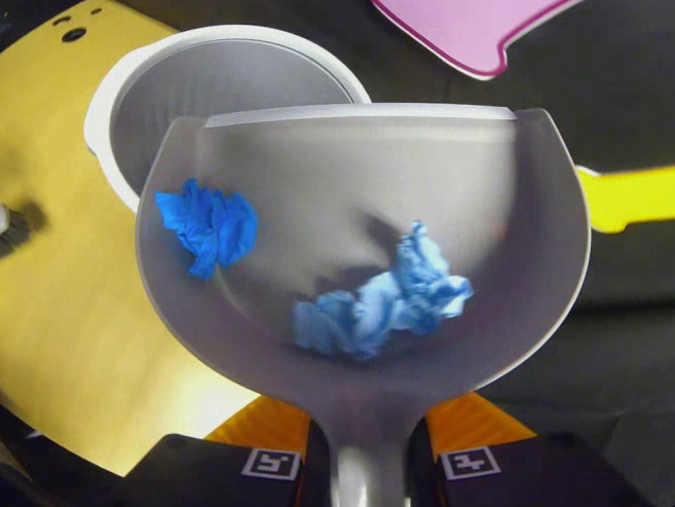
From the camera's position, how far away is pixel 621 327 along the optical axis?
46.2 centimetres

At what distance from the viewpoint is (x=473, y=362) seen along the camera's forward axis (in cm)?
12.0

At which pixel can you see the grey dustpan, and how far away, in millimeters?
(362, 196), 161 millimeters

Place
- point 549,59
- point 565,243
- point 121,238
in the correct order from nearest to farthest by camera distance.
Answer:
point 565,243 → point 549,59 → point 121,238

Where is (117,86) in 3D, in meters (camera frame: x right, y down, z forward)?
(-0.162, -0.127, 0.166)

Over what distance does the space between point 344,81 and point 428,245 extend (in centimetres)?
20.5

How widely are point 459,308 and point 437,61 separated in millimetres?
280

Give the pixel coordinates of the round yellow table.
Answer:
(12, 279)

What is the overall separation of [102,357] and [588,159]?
66.1 centimetres

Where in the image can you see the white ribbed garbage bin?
[208,88]

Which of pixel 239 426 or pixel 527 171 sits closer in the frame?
pixel 239 426

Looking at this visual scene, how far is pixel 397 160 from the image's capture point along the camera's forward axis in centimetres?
15.8

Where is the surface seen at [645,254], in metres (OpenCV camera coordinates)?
(0.464, 0.017, 0.335)

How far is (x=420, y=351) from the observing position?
0.464 ft

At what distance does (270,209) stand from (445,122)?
104mm

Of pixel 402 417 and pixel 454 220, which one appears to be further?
pixel 454 220

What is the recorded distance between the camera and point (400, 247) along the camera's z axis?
15.5 centimetres

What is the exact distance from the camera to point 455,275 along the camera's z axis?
153mm

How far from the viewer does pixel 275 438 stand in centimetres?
8.8

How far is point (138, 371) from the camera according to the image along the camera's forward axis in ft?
1.179
